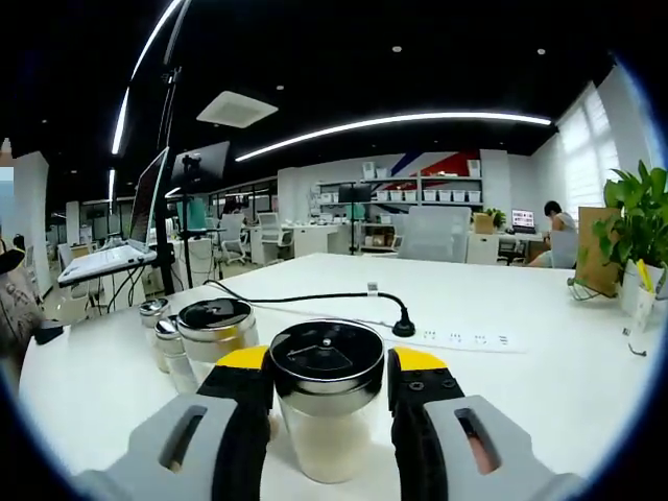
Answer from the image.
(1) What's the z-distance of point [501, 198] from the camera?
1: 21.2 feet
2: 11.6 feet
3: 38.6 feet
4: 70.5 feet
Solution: 2: 11.6 feet
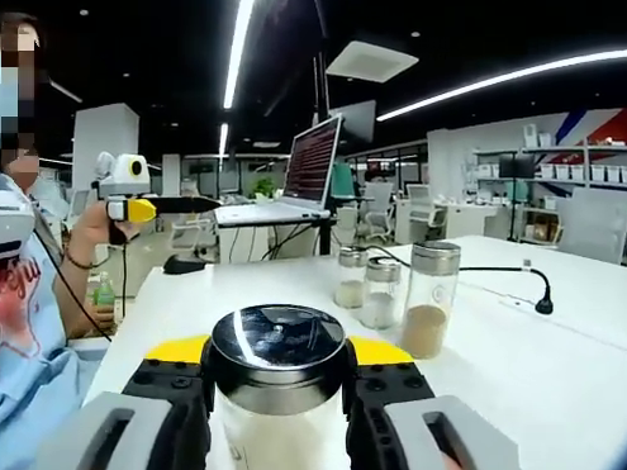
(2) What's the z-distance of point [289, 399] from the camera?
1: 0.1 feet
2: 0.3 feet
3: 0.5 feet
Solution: 2: 0.3 feet
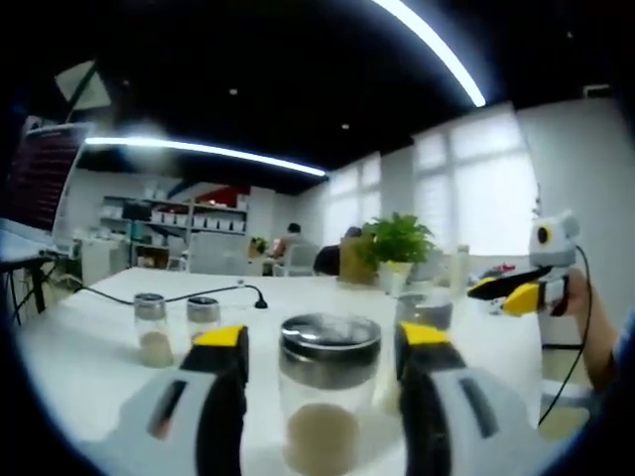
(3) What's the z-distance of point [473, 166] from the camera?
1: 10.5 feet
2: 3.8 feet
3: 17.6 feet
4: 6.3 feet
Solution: 4: 6.3 feet
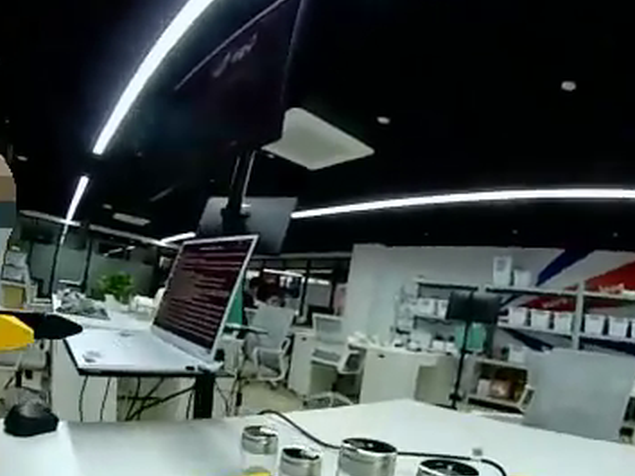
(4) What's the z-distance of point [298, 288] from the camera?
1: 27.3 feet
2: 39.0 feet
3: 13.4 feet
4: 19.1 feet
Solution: 4: 19.1 feet
